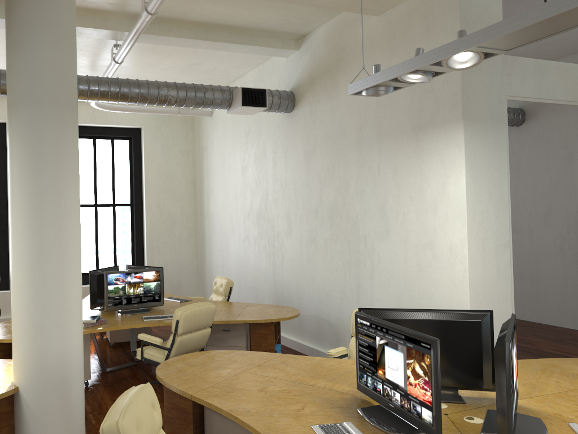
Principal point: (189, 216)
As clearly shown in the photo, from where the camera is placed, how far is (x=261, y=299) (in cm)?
832

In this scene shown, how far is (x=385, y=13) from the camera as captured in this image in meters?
5.49

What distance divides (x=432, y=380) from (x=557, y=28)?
78.8 inches

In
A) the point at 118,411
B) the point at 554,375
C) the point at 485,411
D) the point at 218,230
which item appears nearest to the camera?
the point at 118,411

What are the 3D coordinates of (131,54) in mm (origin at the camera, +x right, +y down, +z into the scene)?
(-861, -2443, 7536)

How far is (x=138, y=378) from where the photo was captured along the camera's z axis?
242 inches

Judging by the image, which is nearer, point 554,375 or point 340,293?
point 554,375

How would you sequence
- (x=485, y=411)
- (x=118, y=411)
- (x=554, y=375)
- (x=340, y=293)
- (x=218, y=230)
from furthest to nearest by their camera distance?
(x=218, y=230)
(x=340, y=293)
(x=554, y=375)
(x=485, y=411)
(x=118, y=411)

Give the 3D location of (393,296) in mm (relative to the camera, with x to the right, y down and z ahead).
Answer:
(2229, 864, 5452)

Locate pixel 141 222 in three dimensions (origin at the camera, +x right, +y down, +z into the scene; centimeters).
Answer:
(-103, 12, 1083)

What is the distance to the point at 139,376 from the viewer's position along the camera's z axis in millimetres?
6199

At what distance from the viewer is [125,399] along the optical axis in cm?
252

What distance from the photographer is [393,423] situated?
276 cm

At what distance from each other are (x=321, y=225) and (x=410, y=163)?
1.72m

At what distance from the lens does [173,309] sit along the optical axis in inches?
263

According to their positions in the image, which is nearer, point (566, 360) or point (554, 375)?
point (554, 375)

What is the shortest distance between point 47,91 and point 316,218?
431cm

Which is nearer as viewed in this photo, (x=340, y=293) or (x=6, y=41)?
(x=6, y=41)

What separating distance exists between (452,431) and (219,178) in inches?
292

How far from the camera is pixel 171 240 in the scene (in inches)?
428

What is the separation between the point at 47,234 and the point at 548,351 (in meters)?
6.99

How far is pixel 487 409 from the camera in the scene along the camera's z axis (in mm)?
2942

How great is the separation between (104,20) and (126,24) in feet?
0.88
